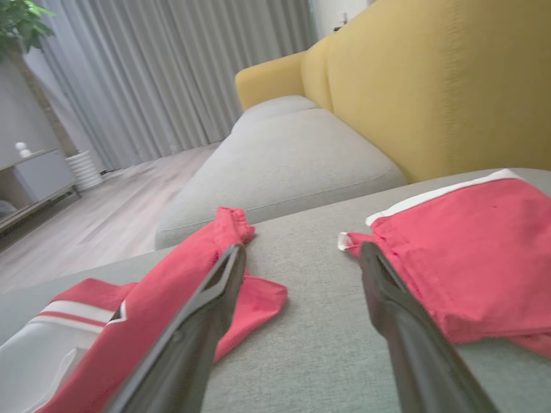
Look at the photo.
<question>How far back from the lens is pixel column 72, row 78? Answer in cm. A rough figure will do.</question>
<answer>The distance between the lens and pixel column 72, row 78 is 338 centimeters.</answer>
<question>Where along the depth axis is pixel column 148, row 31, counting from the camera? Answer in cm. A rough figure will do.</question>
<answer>Relative to the camera, pixel column 148, row 31 sits at a depth of 322 centimeters.</answer>
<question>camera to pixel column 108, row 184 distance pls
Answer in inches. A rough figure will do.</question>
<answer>In this image, the depth of pixel column 108, row 184 is roughly 118 inches.</answer>
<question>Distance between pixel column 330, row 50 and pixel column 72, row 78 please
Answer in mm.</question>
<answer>As the crow flies, pixel column 330, row 50 to pixel column 72, row 78 is 3311 millimeters.</answer>
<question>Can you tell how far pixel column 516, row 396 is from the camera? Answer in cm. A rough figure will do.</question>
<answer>Looking through the camera, pixel column 516, row 396 is about 13 centimeters away.</answer>
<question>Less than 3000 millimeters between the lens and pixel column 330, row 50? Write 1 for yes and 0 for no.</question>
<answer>1</answer>
